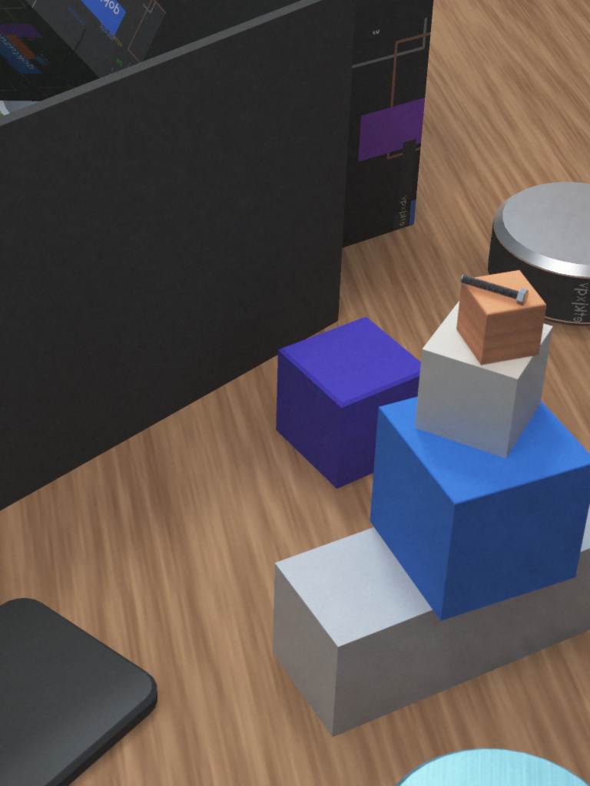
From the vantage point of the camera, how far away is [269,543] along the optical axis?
0.626 meters

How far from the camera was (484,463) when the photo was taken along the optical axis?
1.686ft

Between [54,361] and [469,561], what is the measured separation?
7.72 inches

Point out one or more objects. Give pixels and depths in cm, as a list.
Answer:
- bolt (497, 288): 49.4 cm

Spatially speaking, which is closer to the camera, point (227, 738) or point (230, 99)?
point (227, 738)

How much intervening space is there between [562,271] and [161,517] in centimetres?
23.1

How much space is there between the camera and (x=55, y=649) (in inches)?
22.33

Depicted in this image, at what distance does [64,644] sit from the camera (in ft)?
1.868

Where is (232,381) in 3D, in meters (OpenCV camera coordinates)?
(-0.029, -0.005, 0.710)

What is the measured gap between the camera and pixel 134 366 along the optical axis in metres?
0.656

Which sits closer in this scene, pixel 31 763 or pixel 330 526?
pixel 31 763

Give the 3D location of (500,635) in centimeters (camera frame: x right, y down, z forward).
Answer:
(7.5, 8.8, 56.6)

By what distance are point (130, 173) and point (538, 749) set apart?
0.263 m

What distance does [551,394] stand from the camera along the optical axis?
0.709 m

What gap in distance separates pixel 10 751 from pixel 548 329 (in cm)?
23.1

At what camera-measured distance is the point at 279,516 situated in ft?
2.096

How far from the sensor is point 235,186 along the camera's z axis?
2.128ft

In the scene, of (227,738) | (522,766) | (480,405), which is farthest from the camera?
(227,738)
